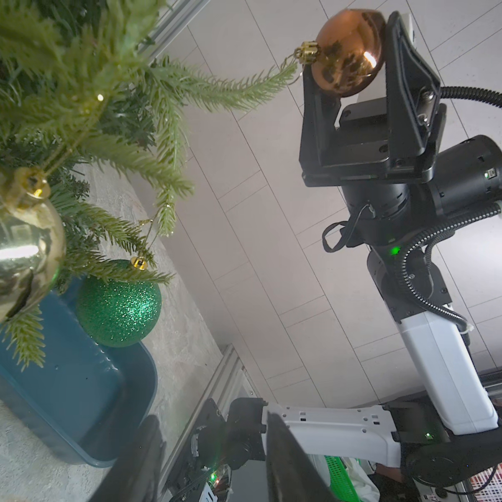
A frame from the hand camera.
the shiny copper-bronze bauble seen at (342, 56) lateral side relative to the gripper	right
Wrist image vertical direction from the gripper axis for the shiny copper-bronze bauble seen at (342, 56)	up
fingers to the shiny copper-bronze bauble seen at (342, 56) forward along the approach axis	17 cm
